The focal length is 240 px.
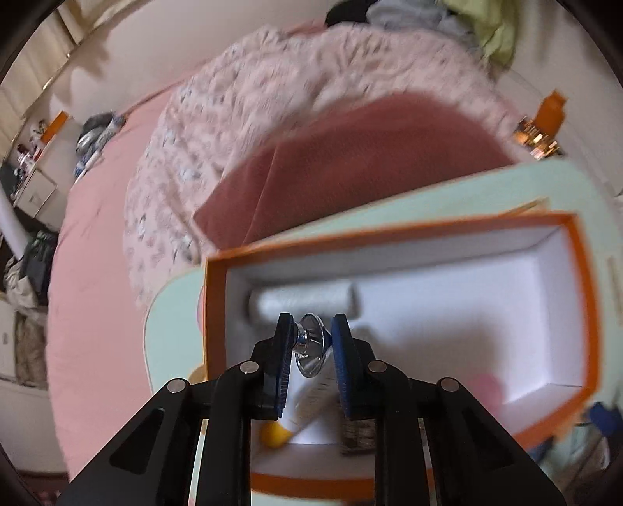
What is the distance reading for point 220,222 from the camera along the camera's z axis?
25.4 centimetres

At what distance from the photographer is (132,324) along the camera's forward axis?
1.228 ft

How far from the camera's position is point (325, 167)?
17.7cm

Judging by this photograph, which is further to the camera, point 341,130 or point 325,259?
point 341,130

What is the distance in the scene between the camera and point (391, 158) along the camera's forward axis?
0.172 m

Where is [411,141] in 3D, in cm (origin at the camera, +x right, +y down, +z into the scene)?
(8.6, -10.3, 17.2)

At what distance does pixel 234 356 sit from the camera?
4.81 inches

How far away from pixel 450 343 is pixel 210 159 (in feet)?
1.719

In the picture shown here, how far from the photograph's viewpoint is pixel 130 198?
1.607ft

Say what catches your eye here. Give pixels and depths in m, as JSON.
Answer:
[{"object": "yellow cap", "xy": [275, 434], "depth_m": 0.128}, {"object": "dark red cushion", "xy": [370, 155], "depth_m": 0.174}, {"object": "white roll", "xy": [307, 299], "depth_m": 0.143}, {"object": "orange box", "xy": [389, 233], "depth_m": 0.106}, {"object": "small shiny suction cup", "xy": [309, 352], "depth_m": 0.121}, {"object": "dark packet", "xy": [358, 432], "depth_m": 0.124}]

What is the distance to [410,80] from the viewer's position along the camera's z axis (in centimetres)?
45.2

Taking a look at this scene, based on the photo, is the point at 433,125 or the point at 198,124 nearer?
the point at 433,125

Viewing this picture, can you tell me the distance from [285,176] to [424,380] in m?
0.181

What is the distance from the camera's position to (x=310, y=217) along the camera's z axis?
179mm

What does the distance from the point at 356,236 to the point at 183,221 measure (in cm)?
40.4

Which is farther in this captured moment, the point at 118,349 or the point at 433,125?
the point at 118,349

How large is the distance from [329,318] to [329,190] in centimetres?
9.5

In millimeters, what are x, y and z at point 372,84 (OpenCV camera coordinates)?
(159, -458, 478)
